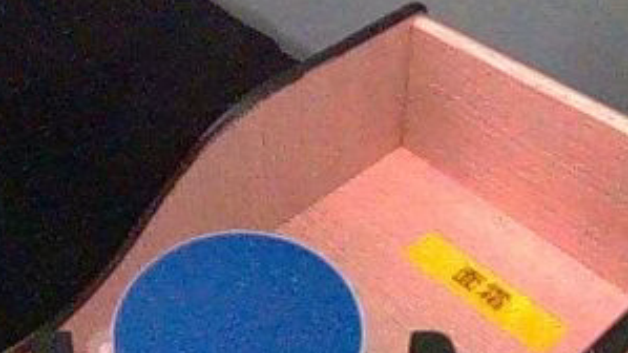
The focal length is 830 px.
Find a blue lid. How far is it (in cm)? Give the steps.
Pixel: (238, 330)
Opposite edges: (115, 349), (359, 322)
Size in pixels = sqrt((359 - 115)^2 + (349 - 322)^2) = 245 px
Physical size ≈ 4.5 cm
Depth = focal length * physical size / size in pixels = 830 * 4.5 / 245 = 15.2 cm
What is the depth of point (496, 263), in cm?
24.9
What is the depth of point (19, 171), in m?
0.43
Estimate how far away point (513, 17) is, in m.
0.34
